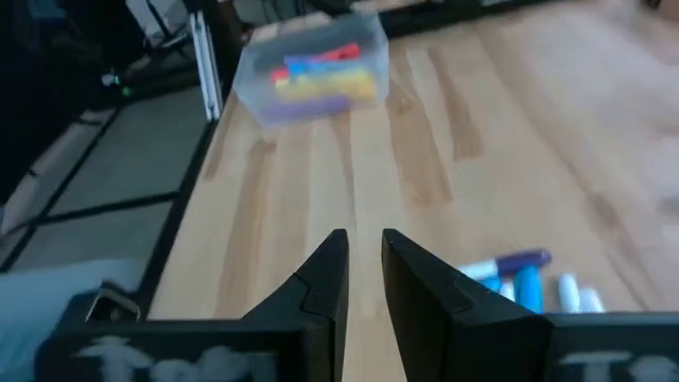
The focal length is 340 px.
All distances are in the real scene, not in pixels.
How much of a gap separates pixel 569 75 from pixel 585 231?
208 mm

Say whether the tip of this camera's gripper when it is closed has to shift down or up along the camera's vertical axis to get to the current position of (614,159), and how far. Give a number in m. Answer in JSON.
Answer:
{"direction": "up", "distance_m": 0.045}

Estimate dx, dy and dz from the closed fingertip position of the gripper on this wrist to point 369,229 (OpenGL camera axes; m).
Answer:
(0.018, -0.015, -0.192)

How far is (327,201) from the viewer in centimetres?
33.5

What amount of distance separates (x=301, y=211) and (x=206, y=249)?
9.8 cm

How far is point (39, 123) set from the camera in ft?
7.68

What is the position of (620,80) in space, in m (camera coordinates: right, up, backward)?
(0.288, 0.113, -0.349)

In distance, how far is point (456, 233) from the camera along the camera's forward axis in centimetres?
27.8

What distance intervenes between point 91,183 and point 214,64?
193.2cm

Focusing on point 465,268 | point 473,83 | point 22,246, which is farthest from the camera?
point 22,246

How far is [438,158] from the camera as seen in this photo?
0.34 meters

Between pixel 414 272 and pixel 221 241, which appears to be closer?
pixel 414 272

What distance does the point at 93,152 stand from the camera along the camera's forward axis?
2.23 m

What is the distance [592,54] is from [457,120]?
179 millimetres

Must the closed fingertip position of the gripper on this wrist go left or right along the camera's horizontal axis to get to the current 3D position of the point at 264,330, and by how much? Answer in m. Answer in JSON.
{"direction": "left", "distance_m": 0.018}

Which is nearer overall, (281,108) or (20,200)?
(281,108)

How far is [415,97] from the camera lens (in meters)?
0.41

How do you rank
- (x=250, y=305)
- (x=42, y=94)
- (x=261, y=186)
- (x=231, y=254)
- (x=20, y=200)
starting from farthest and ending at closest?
(x=42, y=94) → (x=20, y=200) → (x=261, y=186) → (x=231, y=254) → (x=250, y=305)

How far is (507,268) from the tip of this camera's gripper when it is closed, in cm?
17.3

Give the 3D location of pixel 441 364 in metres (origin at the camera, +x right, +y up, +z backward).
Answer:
(0.019, -0.032, -0.064)

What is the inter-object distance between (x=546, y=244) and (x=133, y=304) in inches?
13.00

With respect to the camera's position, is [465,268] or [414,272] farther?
[465,268]

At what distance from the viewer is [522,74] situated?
393 millimetres

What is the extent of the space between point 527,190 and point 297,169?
0.22 metres

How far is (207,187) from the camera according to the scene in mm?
393

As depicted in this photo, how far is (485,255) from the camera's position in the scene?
260 mm

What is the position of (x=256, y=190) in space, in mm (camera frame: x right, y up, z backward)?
(-86, 0, -370)
